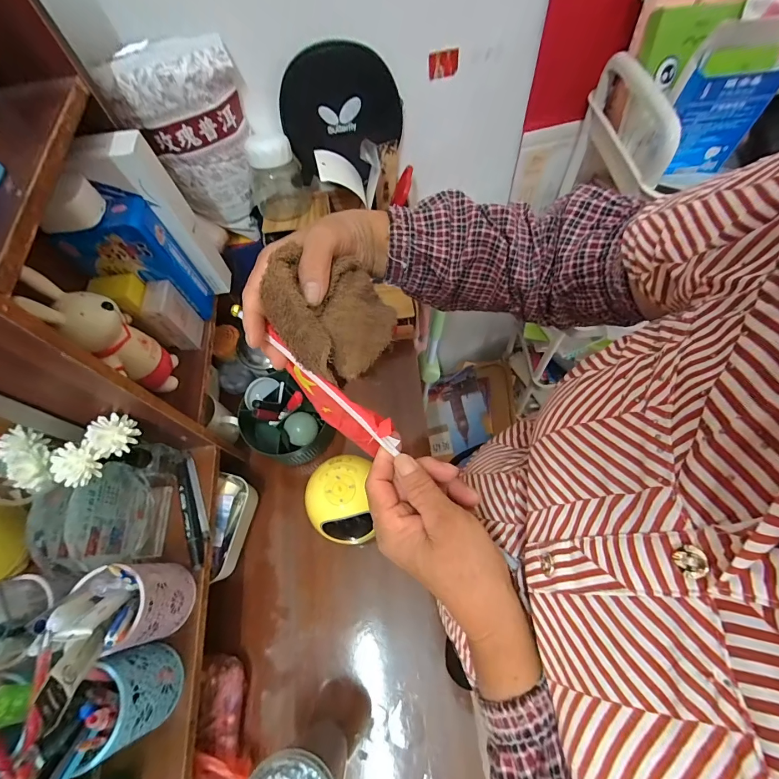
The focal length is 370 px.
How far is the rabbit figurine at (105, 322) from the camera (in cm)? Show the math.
Opposite edges: (19, 275), (178, 380)
Real size ~ 23.3 cm
Size in pixels = sqrt((178 - 19)**2 + (380 - 275)**2) = 191 px
Distance = focal length * real size / size in pixels = 370 * 23.3 / 191 = 45.1 cm
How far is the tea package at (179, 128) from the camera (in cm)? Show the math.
Opposite edges: (130, 43), (258, 236)
Real size ~ 32.4 cm
Size in pixels = sqrt((258 - 130)**2 + (236 - 43)**2) = 232 px
Distance = focal length * real size / size in pixels = 370 * 32.4 / 232 = 51.7 cm
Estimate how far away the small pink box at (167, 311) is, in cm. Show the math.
Opposite edges: (144, 291), (201, 348)
Real size ~ 11.5 cm
Size in pixels = sqrt((201 - 144)**2 + (348 - 291)**2) = 81 px
Distance = focal length * real size / size in pixels = 370 * 11.5 / 81 = 52.5 cm
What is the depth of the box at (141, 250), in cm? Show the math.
Opposite edges: (46, 232), (215, 297)
Real size ~ 24.5 cm
Size in pixels = sqrt((215 - 46)**2 + (297 - 232)**2) = 181 px
Distance = focal length * real size / size in pixels = 370 * 24.5 / 181 = 50.1 cm
